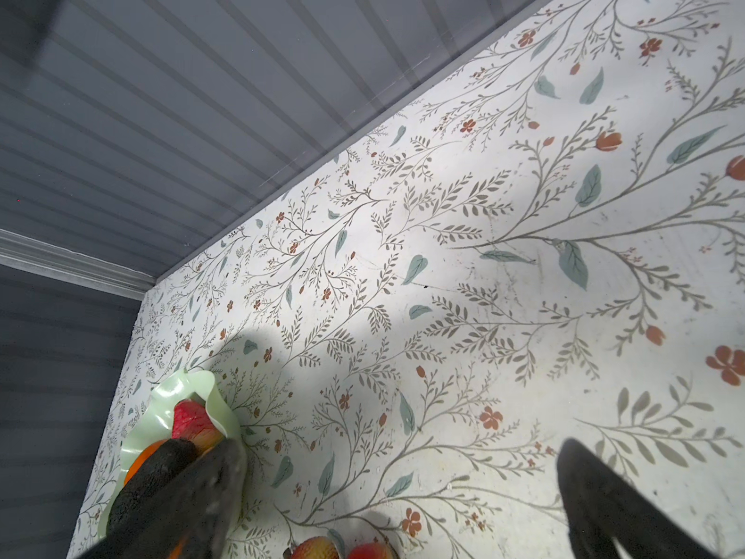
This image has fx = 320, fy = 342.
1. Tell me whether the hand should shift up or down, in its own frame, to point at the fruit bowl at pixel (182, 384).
down
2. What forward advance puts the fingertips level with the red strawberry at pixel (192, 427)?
17.1 centimetres
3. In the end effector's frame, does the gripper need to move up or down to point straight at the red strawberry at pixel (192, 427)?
down
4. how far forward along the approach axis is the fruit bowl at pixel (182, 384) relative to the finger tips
21.3 centimetres
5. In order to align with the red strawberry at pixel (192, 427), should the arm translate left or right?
left
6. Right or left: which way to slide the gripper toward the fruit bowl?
left
